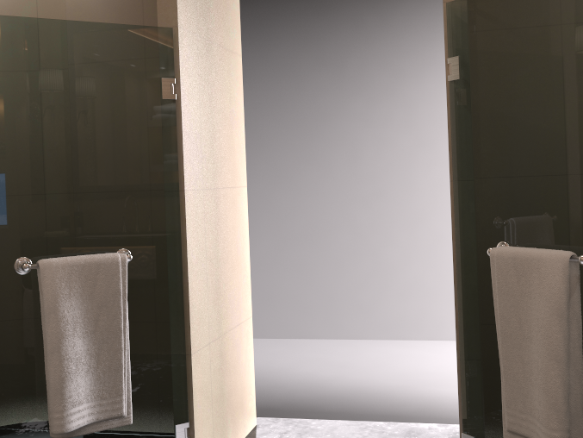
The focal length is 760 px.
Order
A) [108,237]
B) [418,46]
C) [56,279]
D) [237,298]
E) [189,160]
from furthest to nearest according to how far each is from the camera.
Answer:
[108,237]
[418,46]
[237,298]
[189,160]
[56,279]

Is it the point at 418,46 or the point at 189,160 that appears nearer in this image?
the point at 189,160

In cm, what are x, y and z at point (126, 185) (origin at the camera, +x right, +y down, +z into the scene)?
(-133, -27, 617)

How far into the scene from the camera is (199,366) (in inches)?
121

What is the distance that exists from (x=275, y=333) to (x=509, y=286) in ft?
11.6

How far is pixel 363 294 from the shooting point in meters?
5.60

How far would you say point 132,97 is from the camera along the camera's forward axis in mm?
6294

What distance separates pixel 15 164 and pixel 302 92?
229 cm

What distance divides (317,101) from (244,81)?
0.59m

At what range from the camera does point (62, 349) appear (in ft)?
8.55

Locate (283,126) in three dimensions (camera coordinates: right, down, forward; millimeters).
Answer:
(-58, -691, 5669)

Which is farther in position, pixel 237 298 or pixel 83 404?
pixel 237 298

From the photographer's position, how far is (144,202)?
20.4ft

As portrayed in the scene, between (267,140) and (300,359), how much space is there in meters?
1.64

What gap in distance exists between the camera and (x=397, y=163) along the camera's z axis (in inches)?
216

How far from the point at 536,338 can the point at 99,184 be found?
447 cm

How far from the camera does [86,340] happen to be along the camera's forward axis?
268 cm

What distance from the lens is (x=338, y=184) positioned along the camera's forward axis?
18.3ft

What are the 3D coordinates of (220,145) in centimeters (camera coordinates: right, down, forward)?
(-31, -32, 335)

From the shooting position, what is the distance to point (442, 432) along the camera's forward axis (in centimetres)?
356

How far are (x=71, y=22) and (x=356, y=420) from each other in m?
4.10

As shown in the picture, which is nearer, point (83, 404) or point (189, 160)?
point (83, 404)

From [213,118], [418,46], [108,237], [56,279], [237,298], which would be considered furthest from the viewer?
[108,237]
